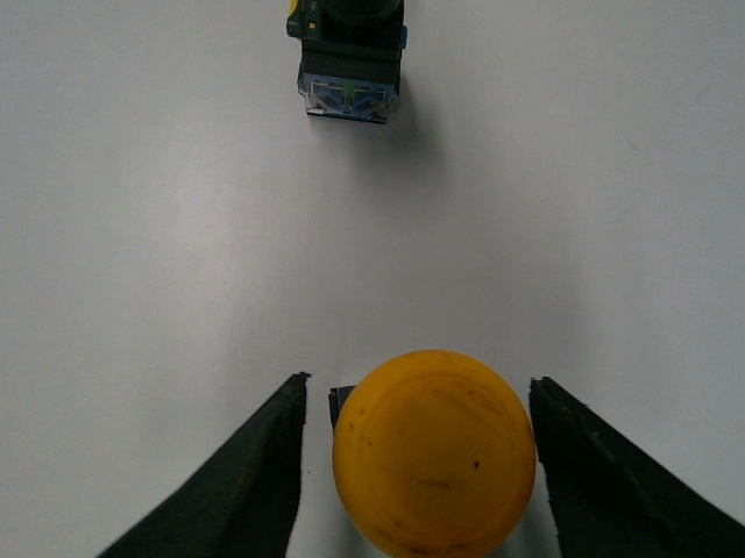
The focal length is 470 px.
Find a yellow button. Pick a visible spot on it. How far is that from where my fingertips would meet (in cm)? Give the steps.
Where the fingertips would meet: pixel (409, 388), depth ≈ 10.0 cm
Yellow button: pixel (433, 455), depth ≈ 8.1 cm
Forward = object depth - fingertip depth = 8.1 - 10.0 = -1.9 cm
Right of the fingertips ≈ 0.3 cm
Down from the fingertips ≈ 0.8 cm
Distance = √(forward² + right² + down²) = √((-1.9)² + 0.3² + 0.8²) = 2.1 cm
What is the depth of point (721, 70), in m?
0.206
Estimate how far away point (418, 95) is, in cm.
18.7
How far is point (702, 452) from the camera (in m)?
0.168
